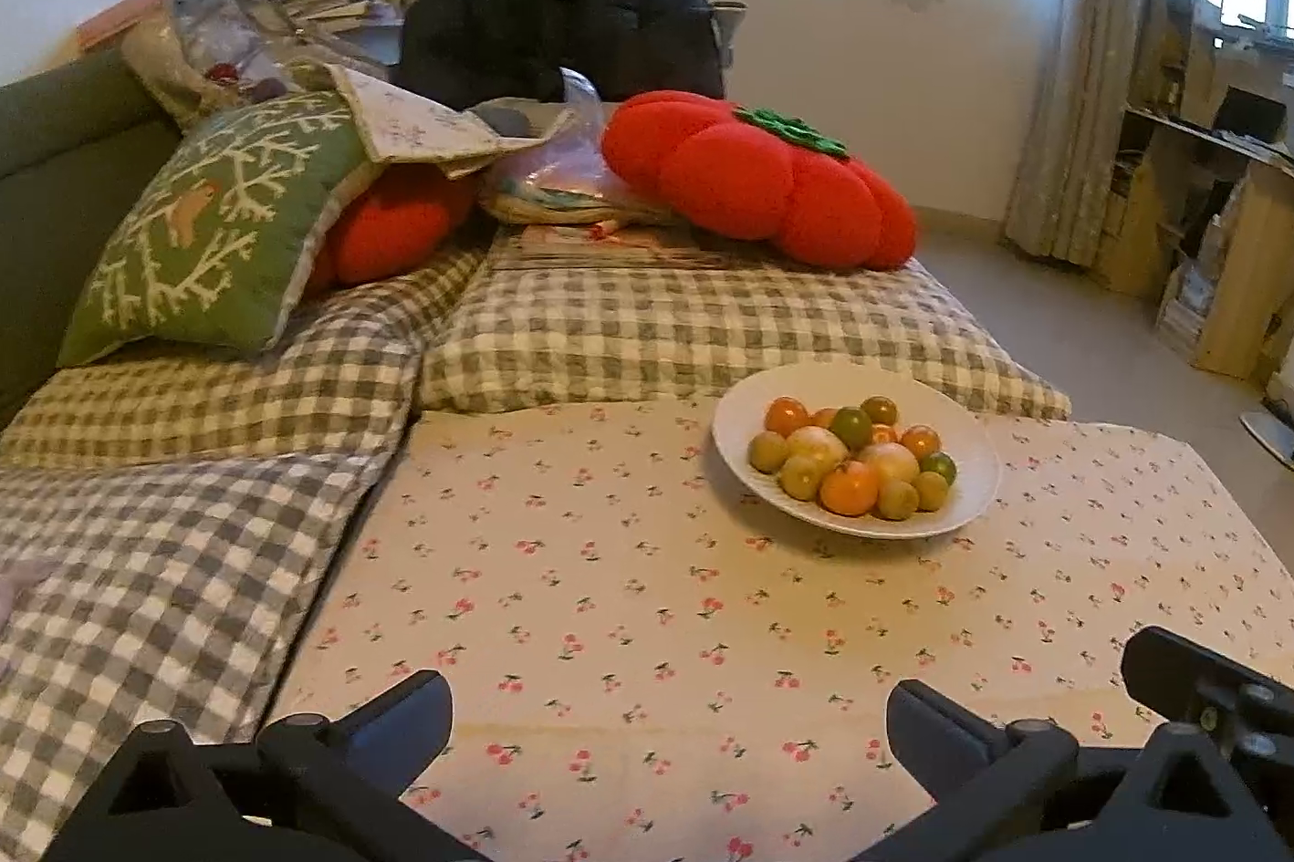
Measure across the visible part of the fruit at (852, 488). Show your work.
Physical span ≈ 3.8 cm
Edges: (819, 488), (878, 488)
Span in pixels = 878 − 819 = 59 px
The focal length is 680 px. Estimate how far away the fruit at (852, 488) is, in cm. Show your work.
Depth = focal length × physical span / span in pixels = 680 × 3.8 / 59 = 43.8 cm
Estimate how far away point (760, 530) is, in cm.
46.0
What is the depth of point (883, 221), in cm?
63.6
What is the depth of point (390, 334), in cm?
53.9
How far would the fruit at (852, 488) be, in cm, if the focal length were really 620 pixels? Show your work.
Depth = focal length × physical span / span in pixels = 620 × 3.8 / 59 = 39.9 cm
